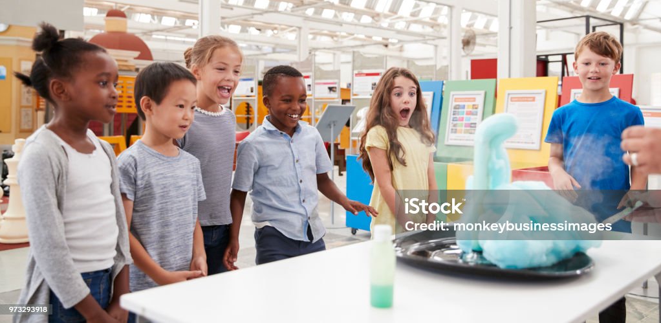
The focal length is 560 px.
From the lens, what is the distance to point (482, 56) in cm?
2028

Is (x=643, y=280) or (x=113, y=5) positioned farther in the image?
(x=113, y=5)

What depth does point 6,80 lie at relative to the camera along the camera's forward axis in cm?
498

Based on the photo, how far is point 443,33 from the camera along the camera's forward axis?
53.5 feet

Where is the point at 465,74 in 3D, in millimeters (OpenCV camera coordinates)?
(4953, -3168, 20545)

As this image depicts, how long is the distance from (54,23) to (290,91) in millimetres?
3381

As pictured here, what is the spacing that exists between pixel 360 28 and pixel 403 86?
41.2 ft

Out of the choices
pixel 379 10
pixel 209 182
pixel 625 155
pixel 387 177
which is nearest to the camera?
pixel 625 155

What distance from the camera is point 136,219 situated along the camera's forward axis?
160 cm

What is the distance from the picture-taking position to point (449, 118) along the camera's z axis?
4.32 m

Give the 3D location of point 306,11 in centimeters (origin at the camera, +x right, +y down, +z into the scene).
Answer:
(-59, -371, 1397)

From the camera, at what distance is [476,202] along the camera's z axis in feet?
4.25

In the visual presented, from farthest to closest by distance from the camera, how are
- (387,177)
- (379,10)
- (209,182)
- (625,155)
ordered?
(379,10) → (387,177) → (209,182) → (625,155)

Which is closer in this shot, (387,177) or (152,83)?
(152,83)

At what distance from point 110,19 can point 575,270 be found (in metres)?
8.92

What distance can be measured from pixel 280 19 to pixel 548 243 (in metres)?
12.5

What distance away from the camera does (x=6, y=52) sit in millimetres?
4738

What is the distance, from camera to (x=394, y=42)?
17.6m

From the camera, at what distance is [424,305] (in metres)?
1.05

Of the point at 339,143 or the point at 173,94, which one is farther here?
the point at 339,143

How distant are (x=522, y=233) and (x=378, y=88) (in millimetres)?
1350

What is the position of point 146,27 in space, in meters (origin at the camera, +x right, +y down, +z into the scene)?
(-4.77, -3.47, 14.57)

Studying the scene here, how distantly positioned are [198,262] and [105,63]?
64 cm
